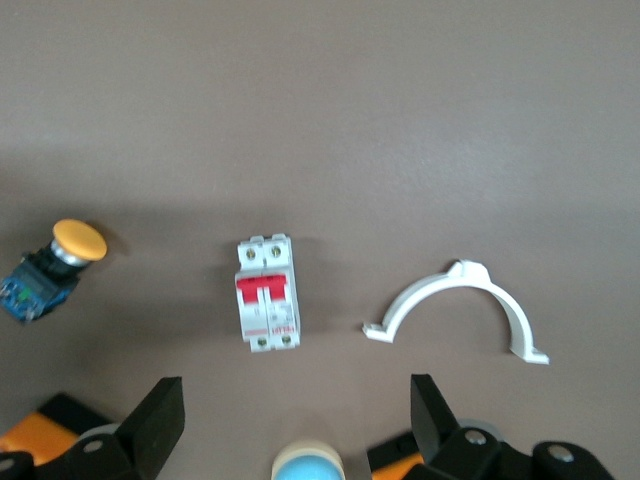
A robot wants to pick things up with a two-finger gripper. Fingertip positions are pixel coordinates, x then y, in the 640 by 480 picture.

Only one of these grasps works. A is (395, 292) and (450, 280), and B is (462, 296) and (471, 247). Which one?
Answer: B

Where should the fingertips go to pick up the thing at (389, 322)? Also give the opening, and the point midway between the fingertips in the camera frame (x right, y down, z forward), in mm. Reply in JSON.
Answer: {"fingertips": [[461, 296], [472, 247]], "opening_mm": 40, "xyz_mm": [116, 25, 310]}

